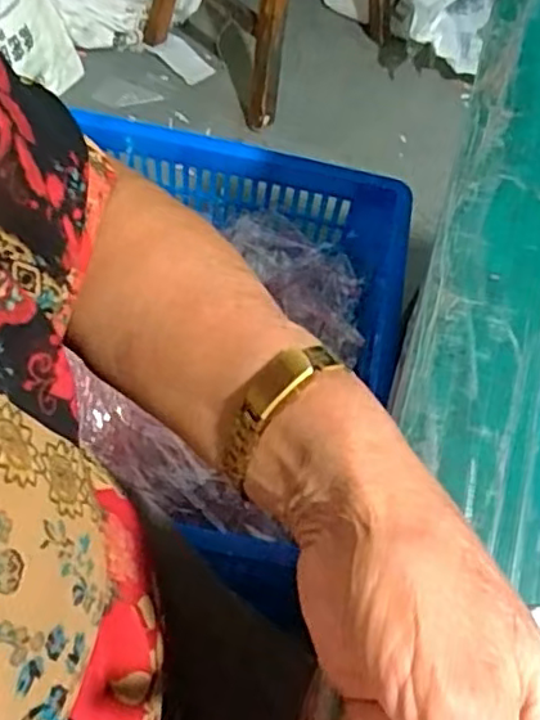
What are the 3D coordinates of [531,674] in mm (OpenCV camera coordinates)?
(65, 78, 190)

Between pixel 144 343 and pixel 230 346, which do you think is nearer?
pixel 230 346

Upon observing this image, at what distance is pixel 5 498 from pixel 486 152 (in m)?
0.269

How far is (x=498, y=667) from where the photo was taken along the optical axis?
18.2cm

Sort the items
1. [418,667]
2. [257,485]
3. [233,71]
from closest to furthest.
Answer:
[418,667]
[257,485]
[233,71]

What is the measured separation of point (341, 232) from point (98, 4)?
771 mm

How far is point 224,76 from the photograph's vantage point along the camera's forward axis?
1336 millimetres

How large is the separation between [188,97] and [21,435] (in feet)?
3.957

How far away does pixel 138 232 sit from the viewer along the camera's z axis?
12.49 inches

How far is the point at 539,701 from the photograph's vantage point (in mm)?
191

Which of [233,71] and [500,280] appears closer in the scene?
[500,280]

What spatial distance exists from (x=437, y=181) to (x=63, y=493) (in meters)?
1.168

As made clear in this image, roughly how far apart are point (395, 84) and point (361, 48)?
11.0 centimetres

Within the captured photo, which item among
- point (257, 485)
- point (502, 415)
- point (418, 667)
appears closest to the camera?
point (418, 667)

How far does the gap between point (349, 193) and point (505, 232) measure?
1.742ft

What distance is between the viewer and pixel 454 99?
52.81 inches

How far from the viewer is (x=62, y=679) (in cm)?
26.0

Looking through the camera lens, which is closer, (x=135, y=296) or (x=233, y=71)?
(x=135, y=296)

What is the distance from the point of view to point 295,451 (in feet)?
0.783

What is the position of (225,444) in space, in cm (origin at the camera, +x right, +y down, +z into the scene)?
(-1.6, 3.0, 26.7)

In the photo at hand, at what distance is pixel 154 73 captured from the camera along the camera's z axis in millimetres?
1356

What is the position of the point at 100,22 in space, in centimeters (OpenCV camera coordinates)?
(-32.2, -64.4, 132.7)

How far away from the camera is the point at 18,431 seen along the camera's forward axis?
26.0 centimetres
